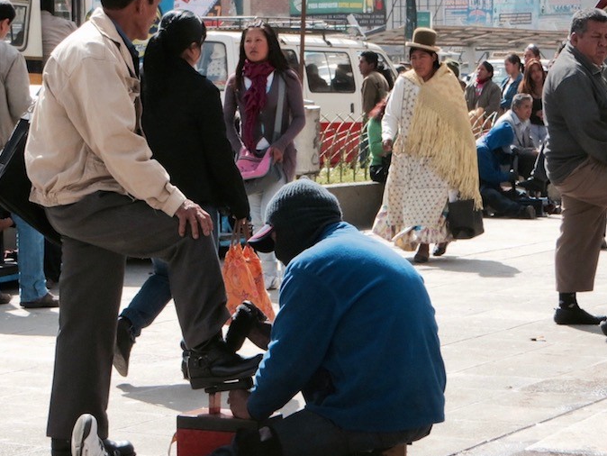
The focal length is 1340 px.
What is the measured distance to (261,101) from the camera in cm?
886

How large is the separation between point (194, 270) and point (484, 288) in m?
5.12

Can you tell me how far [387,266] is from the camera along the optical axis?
4.44 metres

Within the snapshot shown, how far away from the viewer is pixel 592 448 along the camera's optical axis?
512cm

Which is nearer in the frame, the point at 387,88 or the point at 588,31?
the point at 588,31

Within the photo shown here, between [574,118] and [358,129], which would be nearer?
[574,118]

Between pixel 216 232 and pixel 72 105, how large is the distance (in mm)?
2325

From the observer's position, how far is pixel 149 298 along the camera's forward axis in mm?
6399

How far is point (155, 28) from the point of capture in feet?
50.0

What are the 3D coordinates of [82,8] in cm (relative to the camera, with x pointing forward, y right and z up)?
(1389, -229, 228)

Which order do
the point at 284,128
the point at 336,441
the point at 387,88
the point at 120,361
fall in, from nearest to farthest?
the point at 336,441 < the point at 120,361 < the point at 284,128 < the point at 387,88

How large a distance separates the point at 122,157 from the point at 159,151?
1634 mm

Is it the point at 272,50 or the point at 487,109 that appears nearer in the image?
the point at 272,50

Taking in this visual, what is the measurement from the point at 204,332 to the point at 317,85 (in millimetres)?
15067

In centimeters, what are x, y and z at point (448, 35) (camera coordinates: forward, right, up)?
(3466, 375, 496)

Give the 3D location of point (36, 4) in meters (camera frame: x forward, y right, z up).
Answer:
(13.56, -2.71, 2.27)

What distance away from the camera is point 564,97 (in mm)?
7778

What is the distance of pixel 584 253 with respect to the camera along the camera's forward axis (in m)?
8.02

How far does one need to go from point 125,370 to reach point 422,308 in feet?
6.85

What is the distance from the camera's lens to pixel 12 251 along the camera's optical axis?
10.4m

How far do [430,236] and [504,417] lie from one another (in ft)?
17.3

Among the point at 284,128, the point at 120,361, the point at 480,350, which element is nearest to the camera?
the point at 120,361

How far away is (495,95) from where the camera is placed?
1826cm
